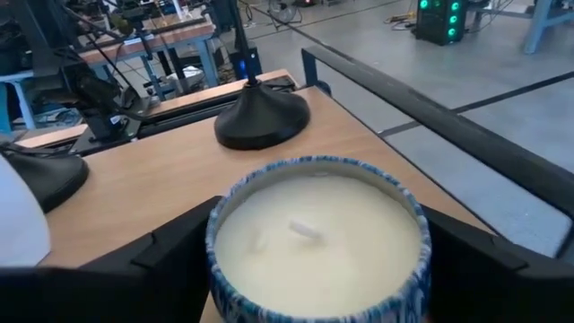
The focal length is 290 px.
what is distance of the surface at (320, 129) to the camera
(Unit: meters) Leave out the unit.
0.187

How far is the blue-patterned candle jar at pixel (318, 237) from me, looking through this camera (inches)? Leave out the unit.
3.2

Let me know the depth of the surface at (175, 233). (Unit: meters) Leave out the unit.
0.074

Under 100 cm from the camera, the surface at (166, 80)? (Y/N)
N

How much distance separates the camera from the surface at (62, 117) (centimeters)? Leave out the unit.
207.4

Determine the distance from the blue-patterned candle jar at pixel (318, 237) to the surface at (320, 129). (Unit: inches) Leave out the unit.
4.5

